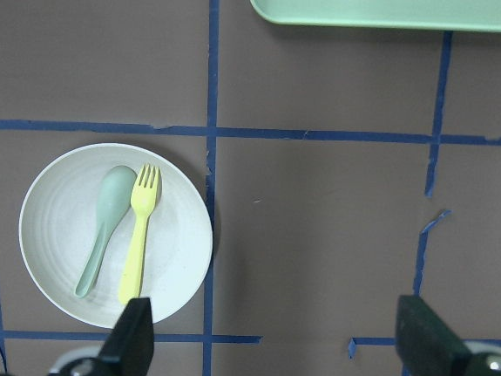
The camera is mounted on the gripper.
- Do we move right or left to line up with the plate located at <53, 235>?
- Left.
- How far must you still advance to be level with the plate located at <53, 235>?
- 27.3 cm.
